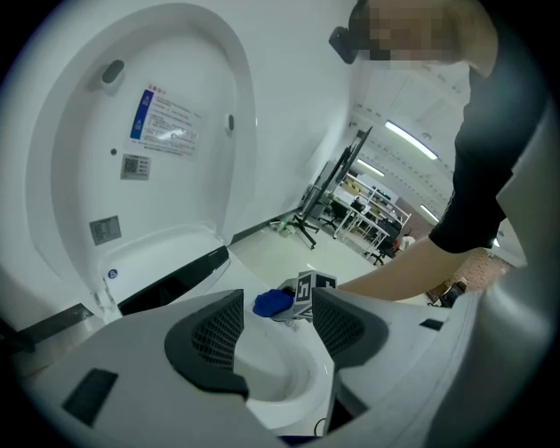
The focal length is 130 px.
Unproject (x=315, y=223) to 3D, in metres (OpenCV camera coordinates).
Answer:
(0.850, -0.011, 3.188)

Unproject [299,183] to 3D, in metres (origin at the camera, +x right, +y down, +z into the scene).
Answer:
(0.304, -0.644, 2.072)

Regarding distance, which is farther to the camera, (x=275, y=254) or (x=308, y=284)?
(x=275, y=254)

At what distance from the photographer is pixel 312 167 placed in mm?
2189

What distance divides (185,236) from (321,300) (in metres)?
0.354

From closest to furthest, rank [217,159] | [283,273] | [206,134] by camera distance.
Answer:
1. [206,134]
2. [217,159]
3. [283,273]

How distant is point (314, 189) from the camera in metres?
3.011

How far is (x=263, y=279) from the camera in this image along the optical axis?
1.214m

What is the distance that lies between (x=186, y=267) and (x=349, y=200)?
122.05 inches

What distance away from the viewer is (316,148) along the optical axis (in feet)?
5.871

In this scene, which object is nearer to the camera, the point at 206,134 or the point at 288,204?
the point at 206,134

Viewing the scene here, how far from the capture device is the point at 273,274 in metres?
1.318

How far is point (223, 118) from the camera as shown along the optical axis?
0.252 m

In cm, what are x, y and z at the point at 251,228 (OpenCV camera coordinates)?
(-33.2, 5.6, 152.0)

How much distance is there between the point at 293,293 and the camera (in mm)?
338

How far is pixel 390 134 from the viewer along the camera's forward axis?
8.086 ft

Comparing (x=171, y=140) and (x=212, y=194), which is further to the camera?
(x=212, y=194)

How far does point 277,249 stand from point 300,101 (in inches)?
60.00

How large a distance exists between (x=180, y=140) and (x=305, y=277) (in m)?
0.371

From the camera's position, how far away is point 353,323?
64mm

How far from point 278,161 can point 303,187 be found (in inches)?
57.68

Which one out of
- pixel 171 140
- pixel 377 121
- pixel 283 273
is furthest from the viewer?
pixel 377 121

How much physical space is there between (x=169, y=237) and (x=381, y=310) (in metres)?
0.385
